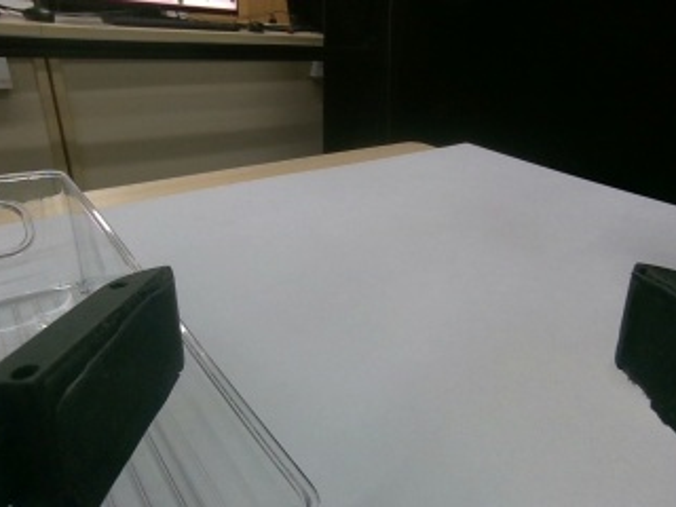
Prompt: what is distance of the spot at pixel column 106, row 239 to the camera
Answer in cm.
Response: Roughly 21.5 cm.

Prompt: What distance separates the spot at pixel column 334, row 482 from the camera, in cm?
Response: Roughly 18.5 cm.

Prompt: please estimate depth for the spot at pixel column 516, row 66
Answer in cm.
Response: Roughly 107.6 cm.

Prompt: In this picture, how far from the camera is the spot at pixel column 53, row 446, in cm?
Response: Roughly 5.8 cm.

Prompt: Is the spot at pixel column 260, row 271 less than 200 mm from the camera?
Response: No.

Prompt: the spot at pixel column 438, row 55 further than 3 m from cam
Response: No.

